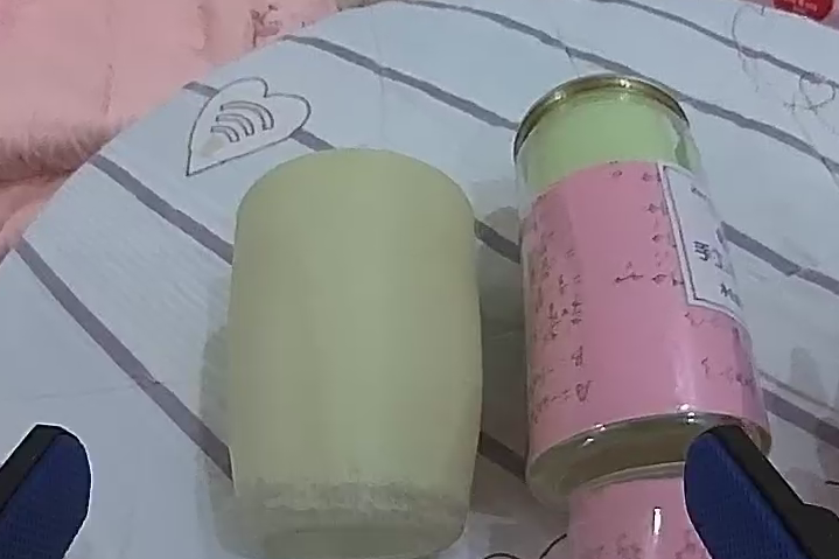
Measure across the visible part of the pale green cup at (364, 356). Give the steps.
Physical size ≈ 7.0 cm
Endpoints: (226, 356), (481, 356)
Size in pixels = 481 − 226 = 255 px
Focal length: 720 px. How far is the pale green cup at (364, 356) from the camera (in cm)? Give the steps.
Depth = focal length × physical size ÷ size in pixels = 720 × 7.0 ÷ 255 = 19.8 cm
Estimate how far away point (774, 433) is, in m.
0.203
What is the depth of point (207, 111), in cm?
36.1
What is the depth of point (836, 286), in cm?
23.6
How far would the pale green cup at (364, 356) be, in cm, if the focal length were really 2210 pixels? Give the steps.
Depth = focal length × physical size ÷ size in pixels = 2210 × 7.0 ÷ 255 = 60.7 cm
